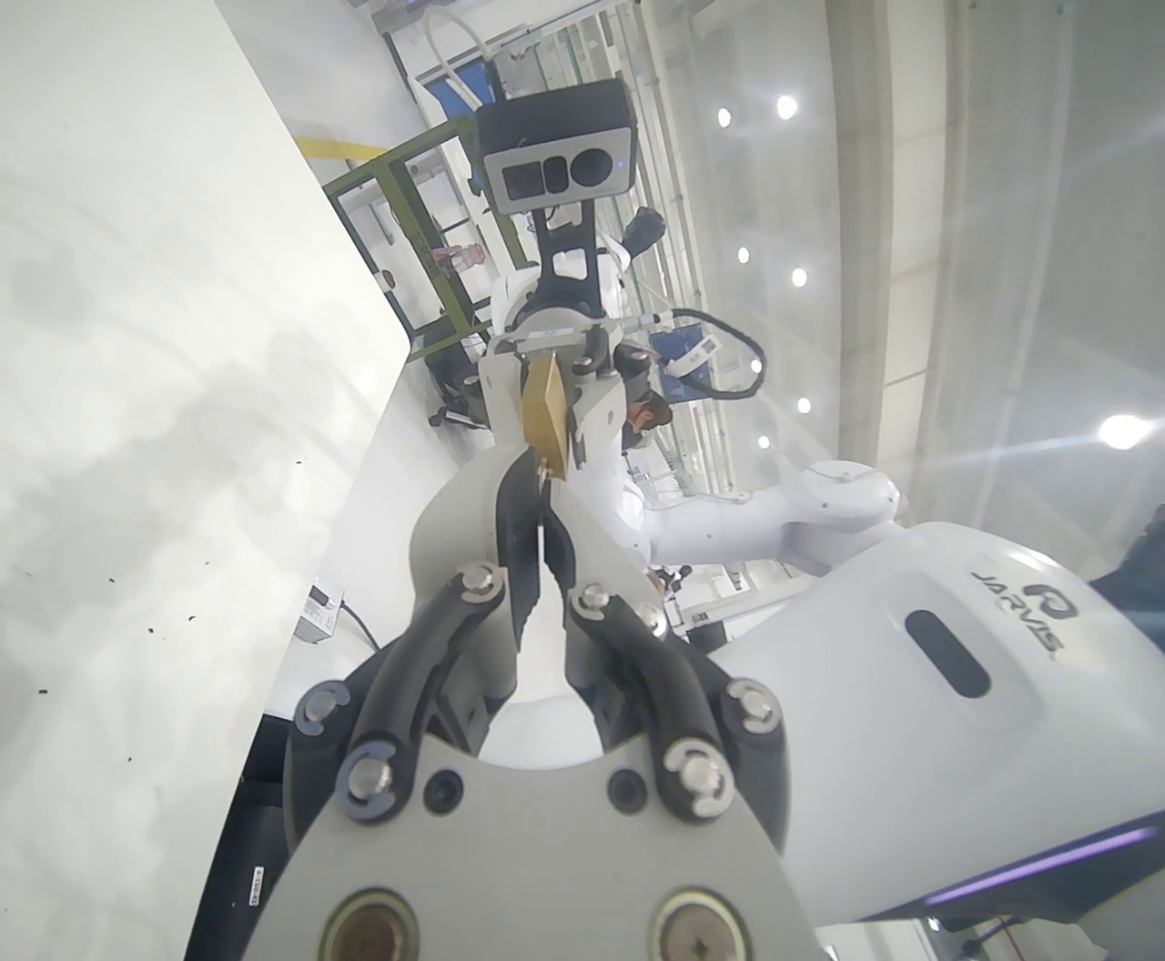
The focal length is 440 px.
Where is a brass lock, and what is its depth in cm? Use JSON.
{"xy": [546, 415], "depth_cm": 13.7}
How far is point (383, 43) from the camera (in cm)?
408.0
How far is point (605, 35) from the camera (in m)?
3.986
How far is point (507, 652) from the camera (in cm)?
9.7
